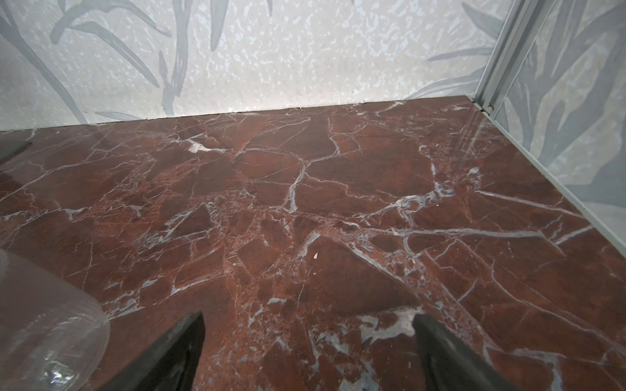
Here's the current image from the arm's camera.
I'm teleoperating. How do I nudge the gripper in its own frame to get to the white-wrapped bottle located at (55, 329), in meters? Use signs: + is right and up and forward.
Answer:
[-0.207, -0.084, 0.052]
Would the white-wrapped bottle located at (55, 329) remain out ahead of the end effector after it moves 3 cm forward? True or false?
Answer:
True
